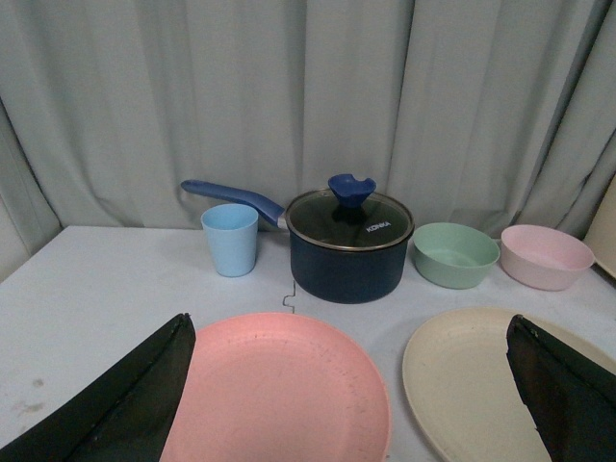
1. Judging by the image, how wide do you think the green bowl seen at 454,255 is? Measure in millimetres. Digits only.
117
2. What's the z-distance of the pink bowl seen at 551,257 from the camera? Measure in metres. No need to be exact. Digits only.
0.60
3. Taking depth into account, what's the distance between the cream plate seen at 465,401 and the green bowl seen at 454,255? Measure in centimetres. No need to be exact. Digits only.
28
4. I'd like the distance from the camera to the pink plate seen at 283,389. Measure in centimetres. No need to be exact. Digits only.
39
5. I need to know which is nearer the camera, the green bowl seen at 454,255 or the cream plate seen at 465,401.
cream plate
